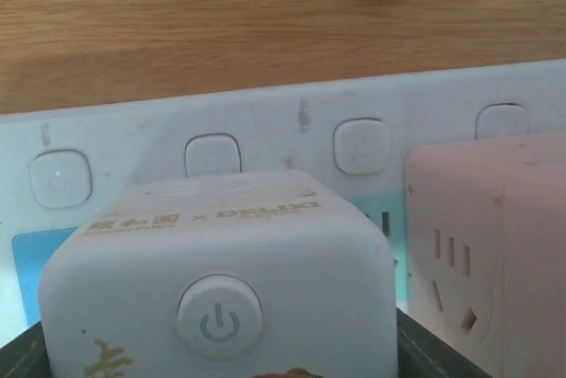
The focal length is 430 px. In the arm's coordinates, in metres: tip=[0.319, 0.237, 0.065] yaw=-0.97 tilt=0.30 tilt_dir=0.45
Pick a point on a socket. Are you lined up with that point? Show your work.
Socket: pixel (32, 173)
Going straight down, the gripper lands at: (232, 328)
Gap right in the image ~ -0.053 m
Gap up in the image ~ 0.030 m
Image right, in the arm's axes = (cos(yaw), sin(yaw)) = (cos(-0.97), sin(-0.97)) = (0.565, -0.825)
Image up, in the arm's axes = (-sin(yaw), cos(yaw)) = (0.825, 0.565)
Move = gap right * image right + gap up * image up = -0.053 * (0.565, -0.825) + 0.030 * (0.825, 0.565) = (-0.005, 0.061) m
Goal = tip + move = (0.319, 0.237) + (-0.005, 0.061) = (0.314, 0.298) m
Length of the move = sqrt((-0.005)**2 + 0.061**2) = 0.061 m
Lined up (within 0.02 m)? 0.061 >= 0.02, so no
